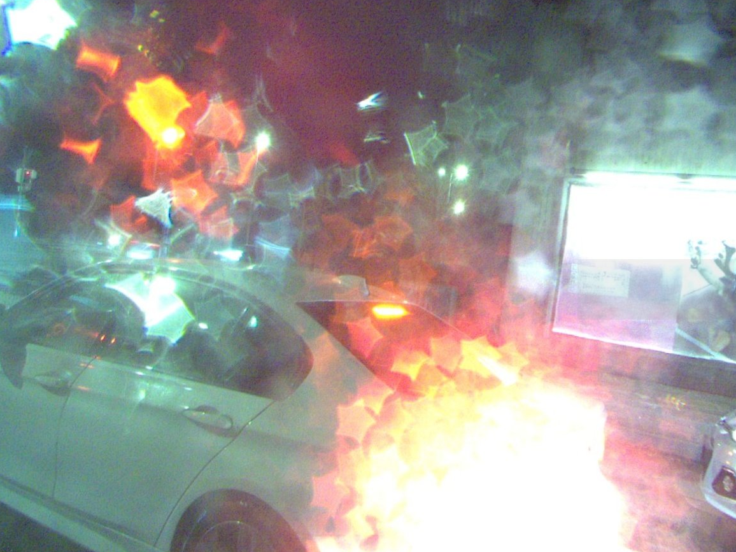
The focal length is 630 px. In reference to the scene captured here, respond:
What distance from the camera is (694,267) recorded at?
975 cm

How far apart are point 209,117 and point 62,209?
52.8 ft

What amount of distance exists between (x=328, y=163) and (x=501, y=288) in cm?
1678

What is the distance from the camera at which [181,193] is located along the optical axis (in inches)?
492

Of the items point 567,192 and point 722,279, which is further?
point 567,192

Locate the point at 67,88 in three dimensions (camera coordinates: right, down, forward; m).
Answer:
(-26.47, -15.95, 55.64)

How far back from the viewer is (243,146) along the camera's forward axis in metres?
74.1

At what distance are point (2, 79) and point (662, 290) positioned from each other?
84.8 feet

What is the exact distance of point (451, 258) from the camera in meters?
16.0

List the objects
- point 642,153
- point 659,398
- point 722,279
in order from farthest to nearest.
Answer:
point 642,153
point 722,279
point 659,398

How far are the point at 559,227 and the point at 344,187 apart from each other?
1855 cm

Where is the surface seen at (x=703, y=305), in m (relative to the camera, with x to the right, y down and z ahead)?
(5.20, 0.44, 9.65)

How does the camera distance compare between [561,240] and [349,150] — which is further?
[349,150]

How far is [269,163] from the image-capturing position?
74.8m

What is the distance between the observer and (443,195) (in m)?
37.9

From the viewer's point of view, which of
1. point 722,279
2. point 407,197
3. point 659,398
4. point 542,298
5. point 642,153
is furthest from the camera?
point 407,197

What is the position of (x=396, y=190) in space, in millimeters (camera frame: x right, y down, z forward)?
(1742, -4937, 37391)

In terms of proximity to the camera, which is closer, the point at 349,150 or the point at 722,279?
the point at 722,279

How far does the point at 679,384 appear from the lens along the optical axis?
9.89 metres

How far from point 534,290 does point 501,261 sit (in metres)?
3.71

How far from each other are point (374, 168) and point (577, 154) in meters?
20.4

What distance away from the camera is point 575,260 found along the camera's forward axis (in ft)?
34.9

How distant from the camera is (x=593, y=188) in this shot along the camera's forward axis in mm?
10524
